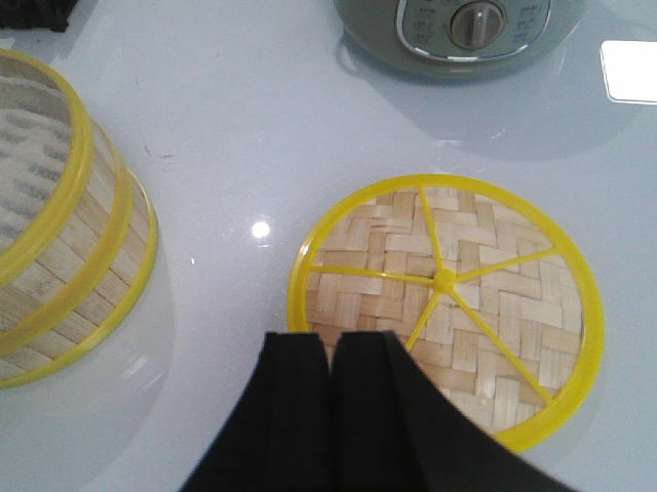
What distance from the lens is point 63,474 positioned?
0.34m

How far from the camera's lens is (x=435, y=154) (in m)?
0.45

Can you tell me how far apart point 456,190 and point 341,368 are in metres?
0.32

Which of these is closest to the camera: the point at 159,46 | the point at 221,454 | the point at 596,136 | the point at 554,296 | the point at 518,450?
the point at 221,454

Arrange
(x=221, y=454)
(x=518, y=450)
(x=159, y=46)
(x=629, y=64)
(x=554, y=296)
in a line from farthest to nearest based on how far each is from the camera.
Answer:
(x=159, y=46)
(x=629, y=64)
(x=554, y=296)
(x=518, y=450)
(x=221, y=454)

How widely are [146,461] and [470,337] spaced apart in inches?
9.09

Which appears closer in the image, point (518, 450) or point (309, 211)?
point (518, 450)

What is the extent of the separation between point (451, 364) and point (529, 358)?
5.2 cm

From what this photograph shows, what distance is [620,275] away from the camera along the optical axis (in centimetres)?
38.5

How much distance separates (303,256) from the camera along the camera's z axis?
38.5cm

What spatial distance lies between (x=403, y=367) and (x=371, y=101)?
1.362 ft

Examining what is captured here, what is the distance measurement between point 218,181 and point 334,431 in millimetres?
381

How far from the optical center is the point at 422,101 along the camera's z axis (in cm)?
48.2

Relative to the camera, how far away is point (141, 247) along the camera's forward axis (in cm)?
39.0

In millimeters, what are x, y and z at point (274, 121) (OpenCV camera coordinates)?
(-48, -107, 481)

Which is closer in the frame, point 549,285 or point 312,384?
point 312,384

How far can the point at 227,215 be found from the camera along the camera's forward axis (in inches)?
17.01

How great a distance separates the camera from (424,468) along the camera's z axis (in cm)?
7.2

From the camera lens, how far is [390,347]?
0.11m

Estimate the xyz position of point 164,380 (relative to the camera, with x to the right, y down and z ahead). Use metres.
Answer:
(-0.115, 0.106, 0.366)

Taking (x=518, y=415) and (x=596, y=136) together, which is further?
(x=596, y=136)

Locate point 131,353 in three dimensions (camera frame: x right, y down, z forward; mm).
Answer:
(-143, 88, 378)

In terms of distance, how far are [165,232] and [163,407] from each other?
0.14m
